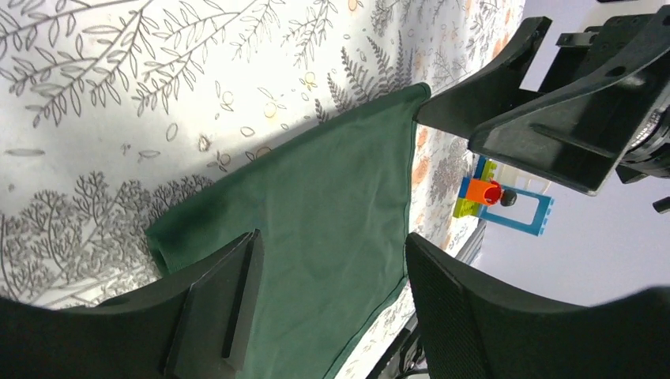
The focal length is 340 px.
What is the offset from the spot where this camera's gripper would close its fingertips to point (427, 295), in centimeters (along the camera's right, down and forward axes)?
(3.2, 1.5, -3.7)

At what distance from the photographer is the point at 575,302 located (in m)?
0.732

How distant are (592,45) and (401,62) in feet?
0.412

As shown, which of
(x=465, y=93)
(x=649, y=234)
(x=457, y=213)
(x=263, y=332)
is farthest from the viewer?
(x=649, y=234)

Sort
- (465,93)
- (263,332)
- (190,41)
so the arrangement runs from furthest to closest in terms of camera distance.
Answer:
1. (465,93)
2. (263,332)
3. (190,41)

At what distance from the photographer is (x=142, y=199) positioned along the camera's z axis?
0.135 meters

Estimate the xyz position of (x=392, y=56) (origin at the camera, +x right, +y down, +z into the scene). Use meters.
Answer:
(0.042, -0.103, 0.255)

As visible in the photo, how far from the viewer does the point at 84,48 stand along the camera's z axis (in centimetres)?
10.7

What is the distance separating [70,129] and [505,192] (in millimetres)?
530

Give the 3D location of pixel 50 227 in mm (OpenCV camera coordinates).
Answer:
(-96, 11, 112)

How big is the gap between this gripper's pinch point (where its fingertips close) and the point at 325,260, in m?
0.110

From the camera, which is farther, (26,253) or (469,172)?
(469,172)

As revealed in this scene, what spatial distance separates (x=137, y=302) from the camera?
2.77 inches

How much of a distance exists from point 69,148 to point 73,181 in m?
0.011

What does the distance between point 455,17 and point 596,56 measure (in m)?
0.154

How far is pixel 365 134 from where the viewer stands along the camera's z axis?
24.7 centimetres

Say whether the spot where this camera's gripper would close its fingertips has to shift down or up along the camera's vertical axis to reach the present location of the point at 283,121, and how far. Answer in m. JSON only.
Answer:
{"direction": "up", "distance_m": 0.058}

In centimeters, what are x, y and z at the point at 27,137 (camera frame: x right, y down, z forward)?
(-9.4, -1.7, 10.2)

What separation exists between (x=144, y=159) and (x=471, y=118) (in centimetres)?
22.6

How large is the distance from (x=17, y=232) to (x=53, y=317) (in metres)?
0.090

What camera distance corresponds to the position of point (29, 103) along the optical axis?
0.100 m

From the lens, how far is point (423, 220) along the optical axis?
16.58 inches

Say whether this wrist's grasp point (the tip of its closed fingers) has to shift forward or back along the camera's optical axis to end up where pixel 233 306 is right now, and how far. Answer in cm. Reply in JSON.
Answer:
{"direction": "back", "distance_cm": 4.1}

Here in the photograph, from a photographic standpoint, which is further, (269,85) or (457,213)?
(457,213)

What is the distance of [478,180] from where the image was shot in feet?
1.662

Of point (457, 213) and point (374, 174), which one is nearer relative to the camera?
point (374, 174)

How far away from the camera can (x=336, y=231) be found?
0.255 m
